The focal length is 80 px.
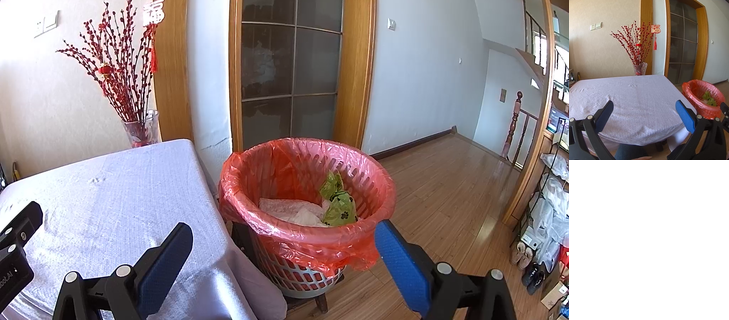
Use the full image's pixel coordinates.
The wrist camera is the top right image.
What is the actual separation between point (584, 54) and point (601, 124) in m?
1.151

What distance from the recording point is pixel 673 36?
1181 millimetres

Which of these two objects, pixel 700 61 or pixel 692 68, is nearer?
pixel 700 61

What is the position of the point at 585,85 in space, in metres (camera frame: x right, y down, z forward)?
(-0.417, 0.033, 0.364)

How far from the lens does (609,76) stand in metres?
0.968

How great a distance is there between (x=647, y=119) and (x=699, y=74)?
1.714 meters

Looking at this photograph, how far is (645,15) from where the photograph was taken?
70.0cm

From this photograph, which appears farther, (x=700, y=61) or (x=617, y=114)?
(x=700, y=61)

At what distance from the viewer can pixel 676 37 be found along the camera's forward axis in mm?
1202

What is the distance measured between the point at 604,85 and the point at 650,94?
0.870 ft

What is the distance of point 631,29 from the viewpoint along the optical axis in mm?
760

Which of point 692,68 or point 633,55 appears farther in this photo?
point 692,68

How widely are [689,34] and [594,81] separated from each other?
5.803ft

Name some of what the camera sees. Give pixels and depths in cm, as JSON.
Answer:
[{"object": "lilac cloth", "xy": [622, 96], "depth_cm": 31.3}]

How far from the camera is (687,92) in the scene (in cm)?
34.2

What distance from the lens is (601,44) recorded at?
0.748 metres

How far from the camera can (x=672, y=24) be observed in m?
1.060

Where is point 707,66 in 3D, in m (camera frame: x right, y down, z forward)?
(1.353, -0.307, 1.342)
